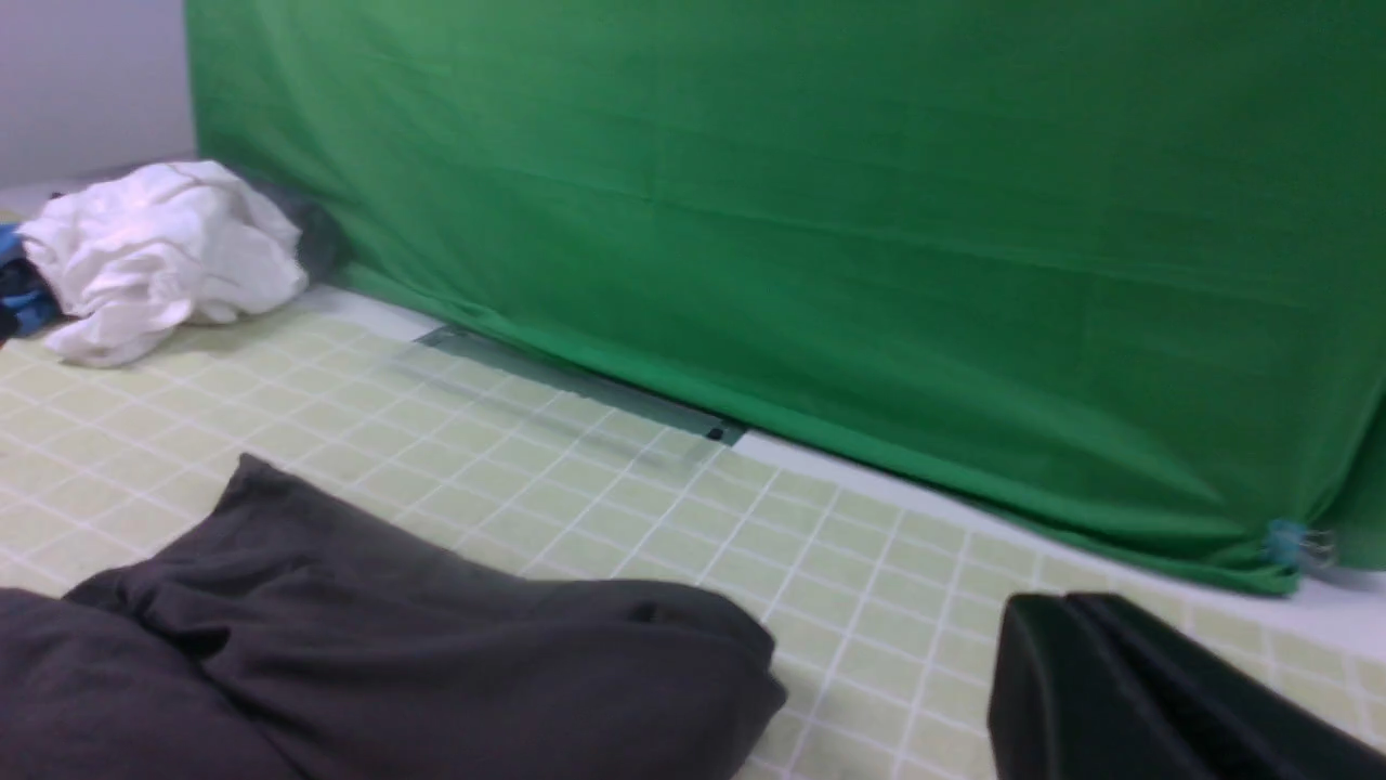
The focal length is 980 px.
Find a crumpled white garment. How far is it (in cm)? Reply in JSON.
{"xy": [164, 255], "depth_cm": 77.9}
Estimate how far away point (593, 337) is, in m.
0.852
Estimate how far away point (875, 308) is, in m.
0.742
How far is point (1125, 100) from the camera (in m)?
0.622
